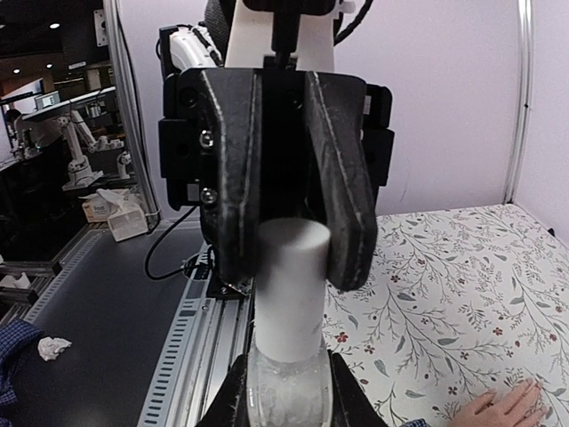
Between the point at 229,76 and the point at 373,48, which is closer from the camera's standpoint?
the point at 229,76

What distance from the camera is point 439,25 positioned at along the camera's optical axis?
1.825 ft

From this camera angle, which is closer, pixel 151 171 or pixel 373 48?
pixel 373 48

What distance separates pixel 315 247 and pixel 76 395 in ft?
1.59

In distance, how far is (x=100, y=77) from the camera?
102.25 inches

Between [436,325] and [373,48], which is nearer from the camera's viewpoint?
[436,325]

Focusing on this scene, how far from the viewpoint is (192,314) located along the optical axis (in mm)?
475

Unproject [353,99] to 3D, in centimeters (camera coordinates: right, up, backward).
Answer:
(2.0, 3.3, -8.4)

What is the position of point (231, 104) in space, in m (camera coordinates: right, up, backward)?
(-0.014, 0.028, -0.075)

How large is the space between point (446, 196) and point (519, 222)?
0.22m

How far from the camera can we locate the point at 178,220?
0.75 metres

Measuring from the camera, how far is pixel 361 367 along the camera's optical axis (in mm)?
359

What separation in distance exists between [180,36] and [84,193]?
101.2cm

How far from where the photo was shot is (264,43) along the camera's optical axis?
0.391 feet

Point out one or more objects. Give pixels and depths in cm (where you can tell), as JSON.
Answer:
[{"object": "white cylindrical cap", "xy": [289, 289], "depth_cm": 6.0}, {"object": "small clear bottle", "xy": [283, 396]}]

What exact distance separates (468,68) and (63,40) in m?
1.08

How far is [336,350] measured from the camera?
391mm

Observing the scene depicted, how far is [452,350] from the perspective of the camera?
354mm
